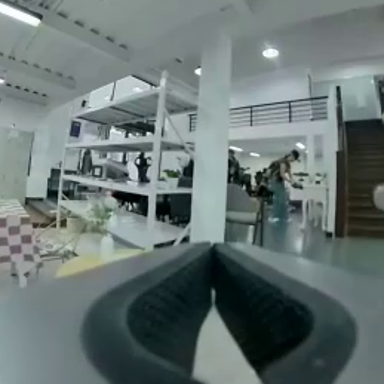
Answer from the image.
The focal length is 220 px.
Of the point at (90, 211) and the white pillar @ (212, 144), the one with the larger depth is the white pillar @ (212, 144).
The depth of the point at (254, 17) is one hundred sixty-three centimetres.
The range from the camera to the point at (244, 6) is one hundred fifty-two centimetres.
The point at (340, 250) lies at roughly two hundred fifty-five centimetres from the camera.
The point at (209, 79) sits one hundred ninety-five centimetres from the camera.
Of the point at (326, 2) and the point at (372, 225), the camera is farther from the point at (372, 225).
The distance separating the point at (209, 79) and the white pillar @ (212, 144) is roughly sixty-five centimetres.
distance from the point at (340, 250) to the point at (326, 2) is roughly two hundred seventy-eight centimetres
